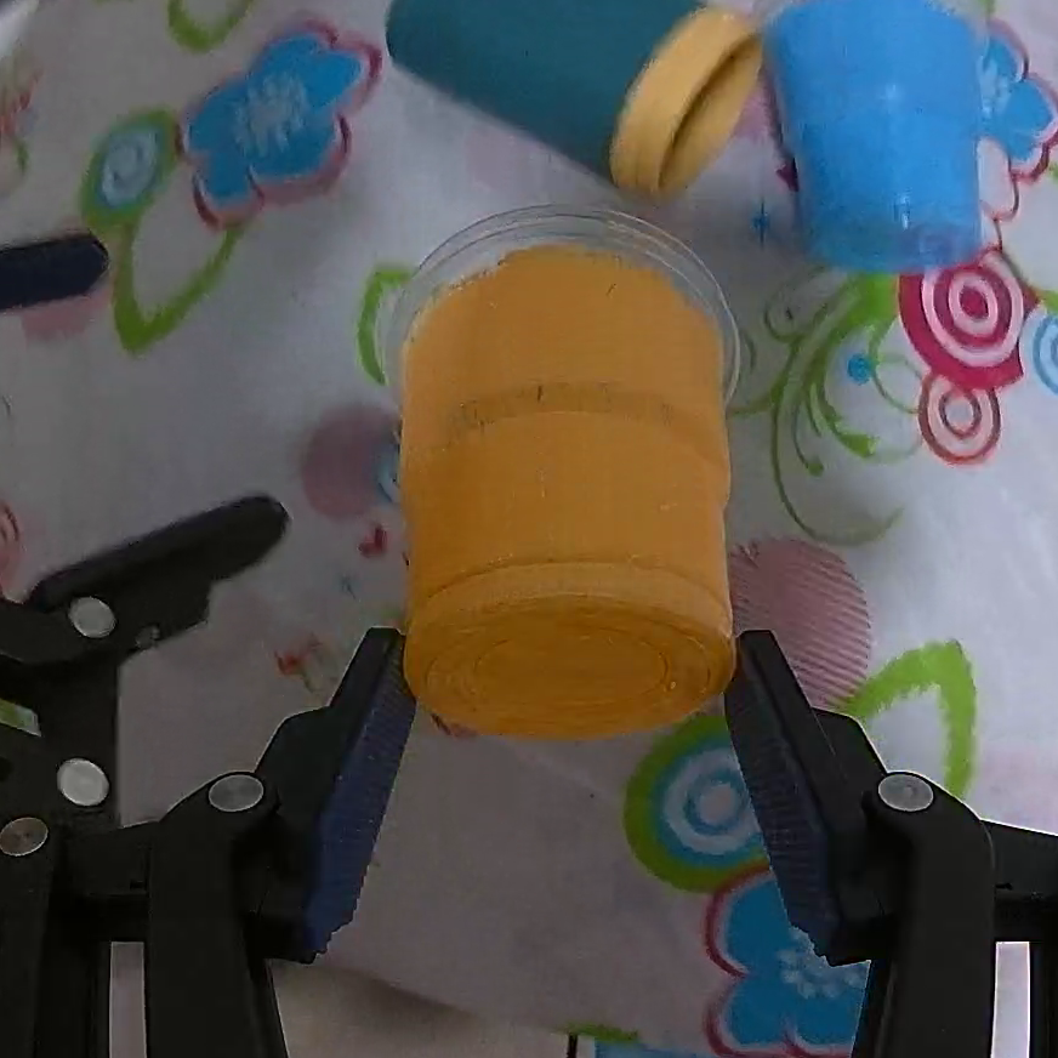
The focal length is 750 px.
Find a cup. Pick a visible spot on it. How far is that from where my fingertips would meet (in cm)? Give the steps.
Where the fingertips would meet: pixel (574, 665), depth: about 12.9 cm
Cup: pixel (562, 478), depth: about 11.0 cm
Ahead = object depth - fingertip depth = 11.0 - 12.9 = -1.9 cm
Right of the fingertips: about -0.2 cm
Down from the fingertips: about -3.4 cm
Straight-line distance = sqrt(ahead^2 + right^2 + down^2) = sqrt((-1.9)^2 + (-0.2)^2 + (-3.4)^2) = 3.9 cm
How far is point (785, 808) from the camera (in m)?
0.08
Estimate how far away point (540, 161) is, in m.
0.24
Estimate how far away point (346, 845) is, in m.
0.08
